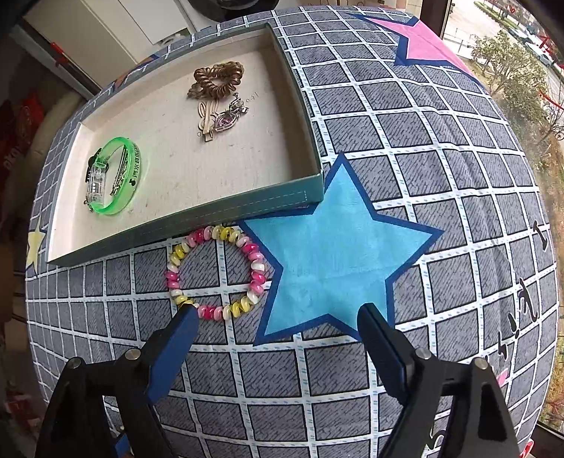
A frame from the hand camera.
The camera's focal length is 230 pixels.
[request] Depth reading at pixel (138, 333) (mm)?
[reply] 144mm
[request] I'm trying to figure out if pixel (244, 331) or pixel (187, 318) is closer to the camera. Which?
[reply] pixel (187, 318)
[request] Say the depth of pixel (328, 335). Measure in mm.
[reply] 123mm
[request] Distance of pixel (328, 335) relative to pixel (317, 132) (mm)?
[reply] 139mm
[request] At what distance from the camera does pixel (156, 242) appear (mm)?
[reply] 161mm
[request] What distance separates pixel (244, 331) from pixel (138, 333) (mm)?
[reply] 95mm
